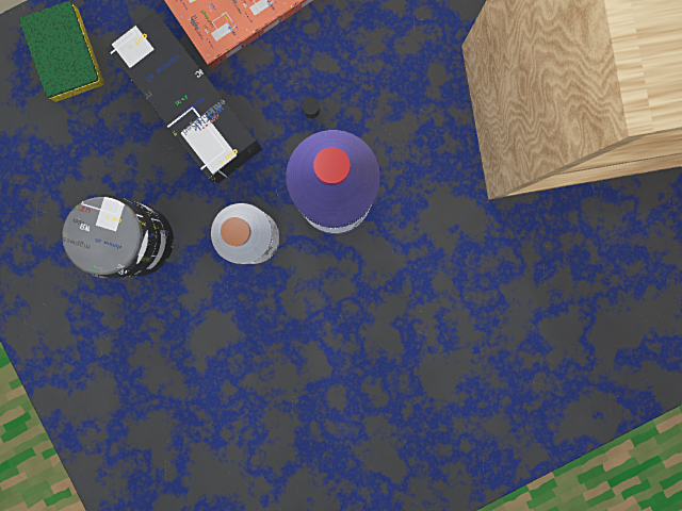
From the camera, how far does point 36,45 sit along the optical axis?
89.3 centimetres

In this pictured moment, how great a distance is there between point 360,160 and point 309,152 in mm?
46

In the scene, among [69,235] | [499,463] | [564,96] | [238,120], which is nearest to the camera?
[564,96]

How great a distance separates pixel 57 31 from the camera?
0.89 metres

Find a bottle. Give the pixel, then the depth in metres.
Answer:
[244,234], 0.760 metres

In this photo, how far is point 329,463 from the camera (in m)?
0.91

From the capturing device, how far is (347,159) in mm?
606

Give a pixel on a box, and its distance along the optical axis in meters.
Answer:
(184, 98), 0.853 meters

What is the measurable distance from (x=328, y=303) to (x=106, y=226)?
28.8 centimetres

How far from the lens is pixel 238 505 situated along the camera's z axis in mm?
912

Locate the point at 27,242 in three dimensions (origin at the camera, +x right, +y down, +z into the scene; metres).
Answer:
(-0.392, -0.017, 0.917)

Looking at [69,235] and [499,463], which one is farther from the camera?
[499,463]

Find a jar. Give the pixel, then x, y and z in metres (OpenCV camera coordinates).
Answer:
[116, 237], at (-0.236, -0.018, 0.771)

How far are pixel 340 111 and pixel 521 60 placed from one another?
29.7 cm

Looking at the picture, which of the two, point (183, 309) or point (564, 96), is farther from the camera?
point (183, 309)

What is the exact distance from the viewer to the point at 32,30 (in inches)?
35.16

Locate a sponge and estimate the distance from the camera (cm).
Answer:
(61, 51), 89.3 cm

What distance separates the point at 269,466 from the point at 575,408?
1.276 feet

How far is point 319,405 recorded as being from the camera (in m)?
0.91

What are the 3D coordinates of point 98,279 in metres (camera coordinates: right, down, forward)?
(-0.303, 0.030, 0.916)

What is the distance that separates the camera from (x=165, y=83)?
85.3 cm
